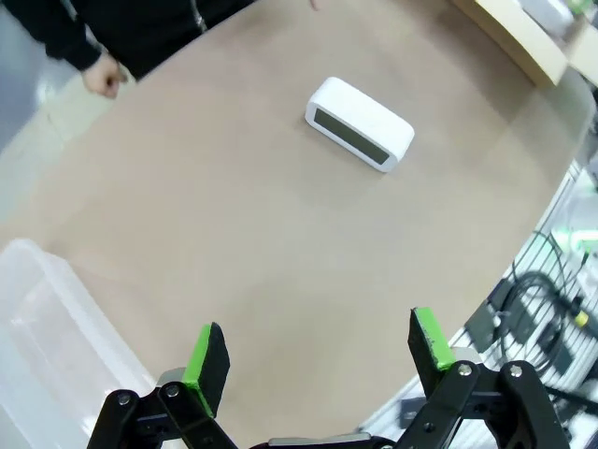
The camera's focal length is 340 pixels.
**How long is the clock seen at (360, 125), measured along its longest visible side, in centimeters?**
13.2 cm

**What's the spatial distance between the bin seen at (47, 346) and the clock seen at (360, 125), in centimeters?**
54.5 cm

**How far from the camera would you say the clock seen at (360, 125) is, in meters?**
0.388 m

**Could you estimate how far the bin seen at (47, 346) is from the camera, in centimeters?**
38.9 cm

